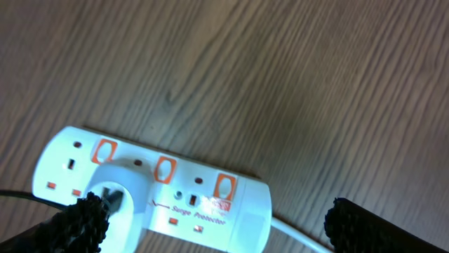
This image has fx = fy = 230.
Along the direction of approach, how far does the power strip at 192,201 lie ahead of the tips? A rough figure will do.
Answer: 8 cm in the pointing direction.
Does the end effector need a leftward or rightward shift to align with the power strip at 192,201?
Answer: My answer: left.
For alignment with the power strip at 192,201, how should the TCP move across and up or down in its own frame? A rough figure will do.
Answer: It's 3 cm left and 7 cm down.
